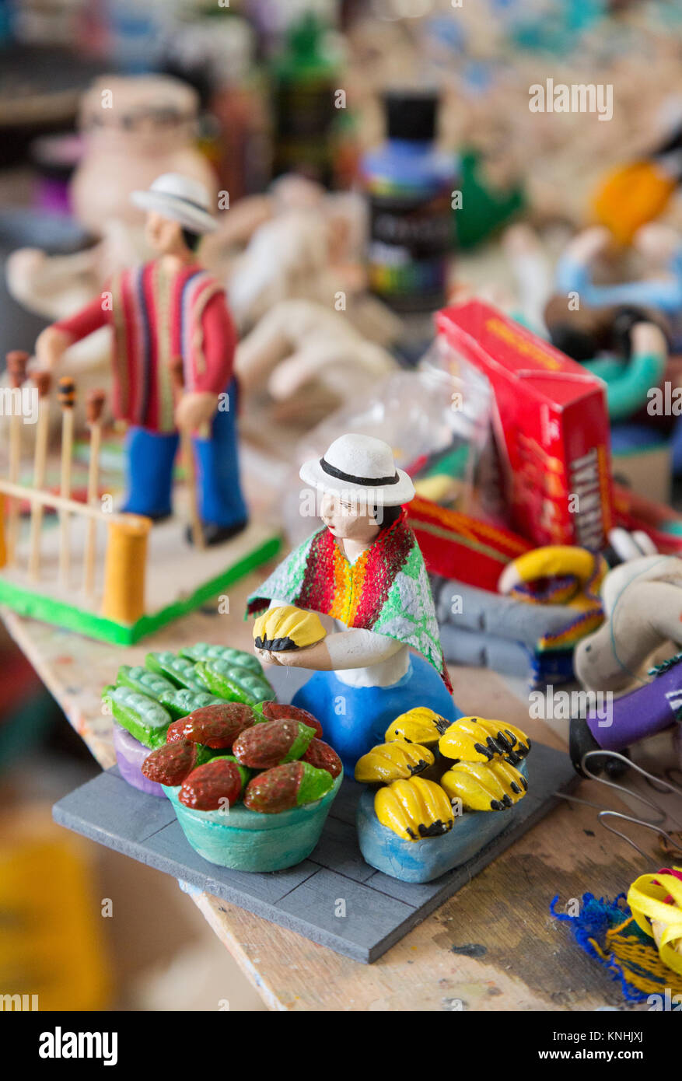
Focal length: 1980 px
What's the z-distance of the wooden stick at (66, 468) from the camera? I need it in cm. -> 65.7
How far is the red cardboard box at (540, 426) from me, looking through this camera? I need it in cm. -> 64.3
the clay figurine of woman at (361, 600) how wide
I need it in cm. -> 5.1
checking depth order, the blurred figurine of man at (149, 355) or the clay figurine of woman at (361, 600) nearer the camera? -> clay figurine of woman
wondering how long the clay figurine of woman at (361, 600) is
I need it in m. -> 0.094
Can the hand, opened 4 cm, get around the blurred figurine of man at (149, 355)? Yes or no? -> No.
